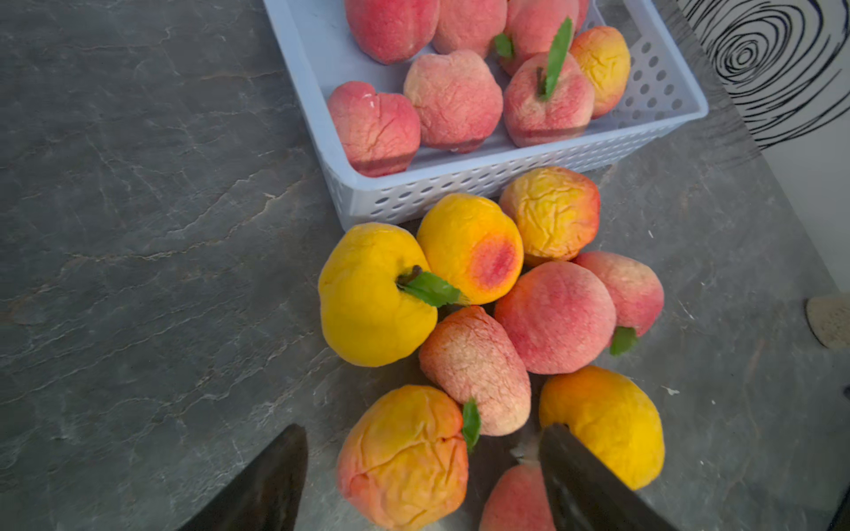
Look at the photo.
gripper has to go right for the light blue perforated basket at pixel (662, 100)? yes
gripper has to go right for the pink peach at pixel (470, 360)? yes
gripper has to go right for the red peach at pixel (556, 314)? yes
Up or down relative to the camera picture to get the arm pointing at the light blue perforated basket? up
